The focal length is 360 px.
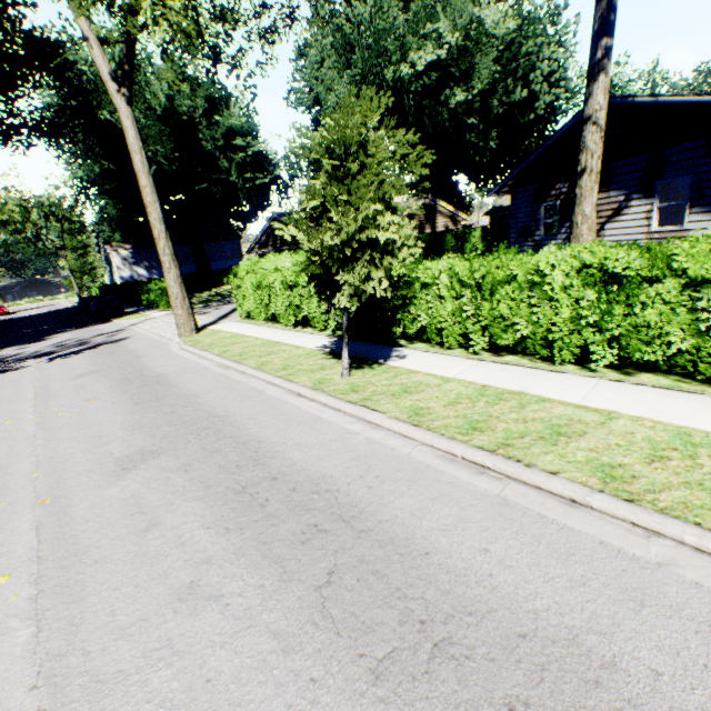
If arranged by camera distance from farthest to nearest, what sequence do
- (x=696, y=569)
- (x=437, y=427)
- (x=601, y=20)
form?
(x=601, y=20), (x=437, y=427), (x=696, y=569)

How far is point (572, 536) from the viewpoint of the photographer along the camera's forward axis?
335cm

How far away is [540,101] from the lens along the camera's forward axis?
28.2 meters

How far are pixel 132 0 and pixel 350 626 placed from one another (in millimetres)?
17295

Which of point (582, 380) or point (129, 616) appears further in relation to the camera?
point (582, 380)

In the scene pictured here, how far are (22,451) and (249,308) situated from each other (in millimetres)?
11260

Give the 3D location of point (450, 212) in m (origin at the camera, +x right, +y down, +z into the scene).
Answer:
(8.22, -12.36, 30.78)

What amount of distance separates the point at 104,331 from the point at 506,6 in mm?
36872

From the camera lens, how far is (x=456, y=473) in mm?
4434

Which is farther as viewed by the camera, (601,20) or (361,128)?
(601,20)

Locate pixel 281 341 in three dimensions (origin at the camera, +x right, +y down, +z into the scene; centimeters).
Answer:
(-251, -47, 1209)

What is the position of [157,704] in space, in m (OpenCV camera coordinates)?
(-1.38, 2.43, 2.47)

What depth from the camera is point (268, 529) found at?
3932 mm

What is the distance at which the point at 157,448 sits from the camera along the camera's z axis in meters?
6.10

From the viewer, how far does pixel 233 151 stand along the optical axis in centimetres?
4125

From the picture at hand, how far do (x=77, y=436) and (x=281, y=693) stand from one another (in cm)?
685

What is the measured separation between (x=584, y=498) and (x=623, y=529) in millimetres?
388

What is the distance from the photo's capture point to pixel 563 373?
657 cm

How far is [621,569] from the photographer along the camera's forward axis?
9.75 ft

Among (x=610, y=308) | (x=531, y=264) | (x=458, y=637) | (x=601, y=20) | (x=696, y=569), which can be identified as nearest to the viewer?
(x=458, y=637)

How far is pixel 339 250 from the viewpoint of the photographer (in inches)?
240

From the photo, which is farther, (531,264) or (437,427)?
(531,264)

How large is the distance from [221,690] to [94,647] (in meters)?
1.27
